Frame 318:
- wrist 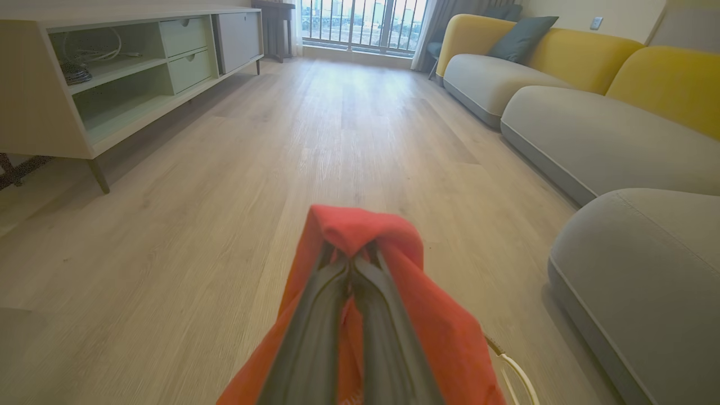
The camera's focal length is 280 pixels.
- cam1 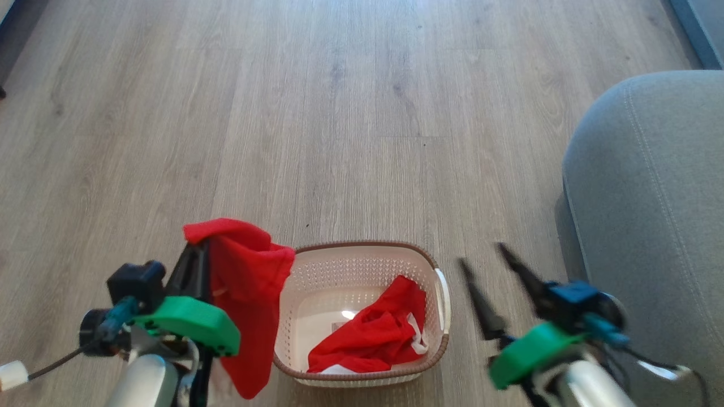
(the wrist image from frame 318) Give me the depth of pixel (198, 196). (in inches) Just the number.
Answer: 37.9
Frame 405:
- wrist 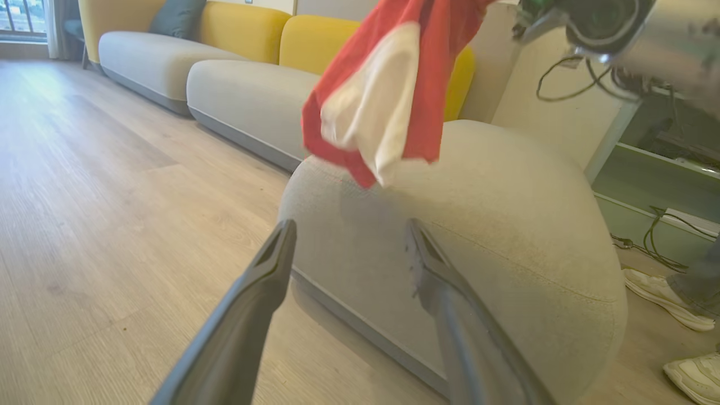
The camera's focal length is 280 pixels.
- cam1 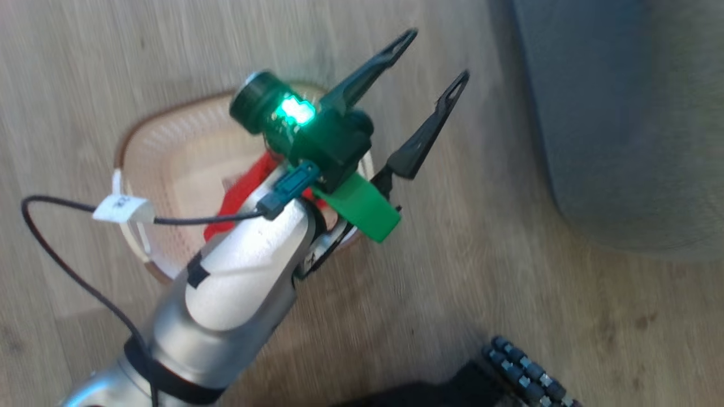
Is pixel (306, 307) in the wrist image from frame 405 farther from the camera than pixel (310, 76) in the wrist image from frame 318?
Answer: No
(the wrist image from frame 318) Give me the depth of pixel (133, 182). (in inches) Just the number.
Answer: 38.9
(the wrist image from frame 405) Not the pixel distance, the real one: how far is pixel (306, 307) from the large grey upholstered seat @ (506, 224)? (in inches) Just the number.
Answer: 18.3
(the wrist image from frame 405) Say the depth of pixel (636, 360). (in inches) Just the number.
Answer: 26.9
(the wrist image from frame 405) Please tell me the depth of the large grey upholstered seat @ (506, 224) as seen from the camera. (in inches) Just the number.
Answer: 15.2
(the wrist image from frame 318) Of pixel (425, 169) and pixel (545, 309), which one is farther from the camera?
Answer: pixel (425, 169)
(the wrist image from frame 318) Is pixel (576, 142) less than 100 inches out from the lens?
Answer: Yes
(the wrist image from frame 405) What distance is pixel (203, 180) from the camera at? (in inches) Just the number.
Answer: 41.1
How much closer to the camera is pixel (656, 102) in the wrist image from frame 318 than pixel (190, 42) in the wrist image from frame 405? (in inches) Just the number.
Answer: 20.3
